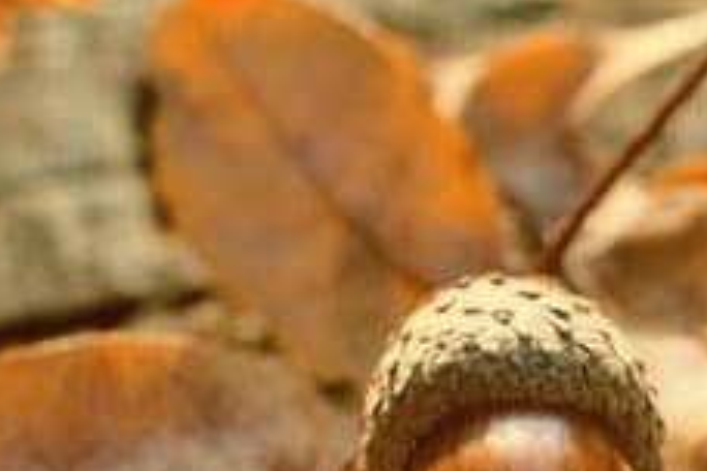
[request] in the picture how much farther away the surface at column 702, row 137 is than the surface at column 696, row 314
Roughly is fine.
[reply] 38mm
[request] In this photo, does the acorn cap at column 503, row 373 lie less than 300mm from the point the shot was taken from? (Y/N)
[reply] Y
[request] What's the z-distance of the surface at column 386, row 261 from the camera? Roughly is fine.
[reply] 166mm
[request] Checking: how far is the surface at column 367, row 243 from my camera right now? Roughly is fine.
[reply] 166mm
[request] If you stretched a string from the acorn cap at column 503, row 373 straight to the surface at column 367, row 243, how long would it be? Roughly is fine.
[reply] 26mm
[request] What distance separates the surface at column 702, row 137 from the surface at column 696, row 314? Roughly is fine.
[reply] 42mm
